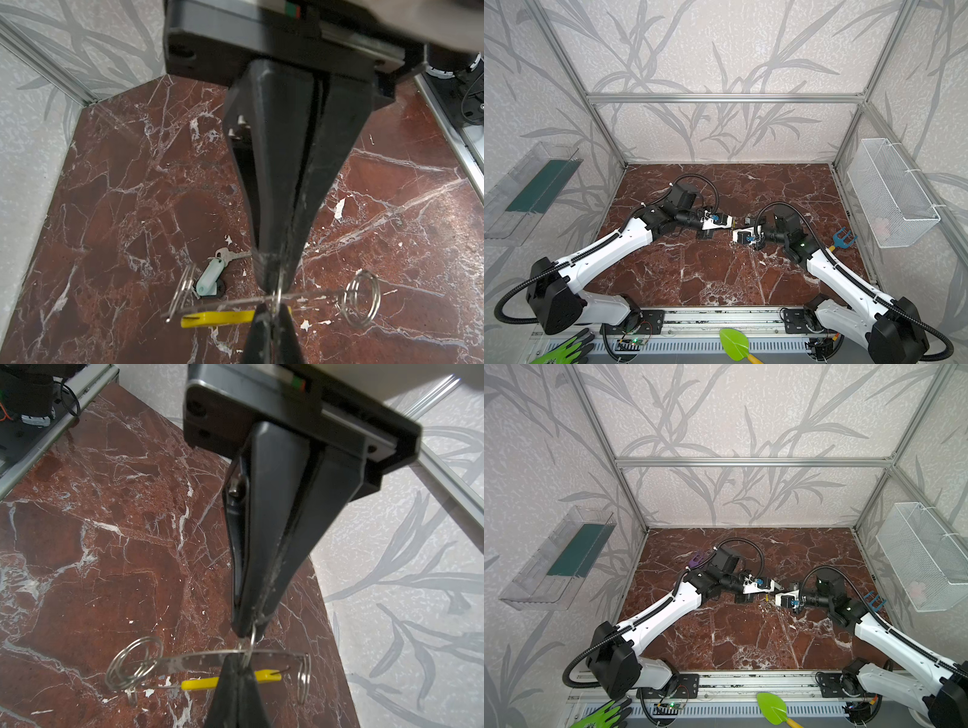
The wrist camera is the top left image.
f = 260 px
<question>Are the gripper fingertips closer than 15 centimetres to the keys seen at (212, 274)?</question>
<answer>no</answer>
